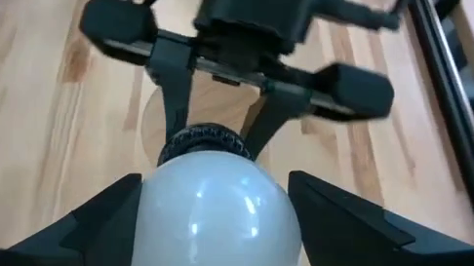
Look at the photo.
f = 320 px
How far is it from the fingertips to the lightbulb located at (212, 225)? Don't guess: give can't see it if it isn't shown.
Approx. 1.9 cm.

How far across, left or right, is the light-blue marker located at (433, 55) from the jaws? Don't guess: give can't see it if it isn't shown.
can't see it

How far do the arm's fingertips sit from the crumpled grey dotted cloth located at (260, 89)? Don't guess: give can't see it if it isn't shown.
can't see it

